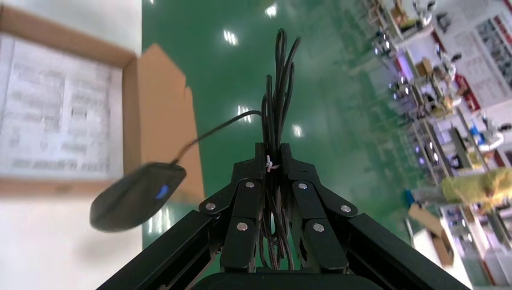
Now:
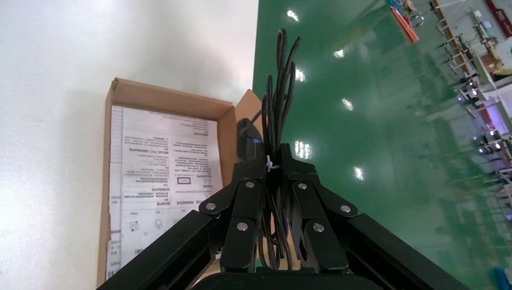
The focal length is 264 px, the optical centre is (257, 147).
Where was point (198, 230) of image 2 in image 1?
on the gripper
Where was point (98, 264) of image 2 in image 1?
out of view
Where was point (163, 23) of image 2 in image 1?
out of view
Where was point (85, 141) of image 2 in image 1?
out of view
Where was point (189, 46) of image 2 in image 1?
out of view
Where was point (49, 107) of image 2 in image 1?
out of view
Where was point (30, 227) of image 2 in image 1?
out of view
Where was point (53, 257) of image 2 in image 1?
out of view
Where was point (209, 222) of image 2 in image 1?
on the gripper
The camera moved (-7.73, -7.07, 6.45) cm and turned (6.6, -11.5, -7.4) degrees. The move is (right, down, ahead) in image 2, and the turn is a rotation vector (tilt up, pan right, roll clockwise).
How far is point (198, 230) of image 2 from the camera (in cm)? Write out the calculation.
Match in image 1: it moves with the camera, so can't triangulate
Estimated depth ≈ 8.8 cm
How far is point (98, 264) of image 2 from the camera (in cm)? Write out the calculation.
Match in image 1: out of view, so can't triangulate
Estimated depth ≈ 27.3 cm
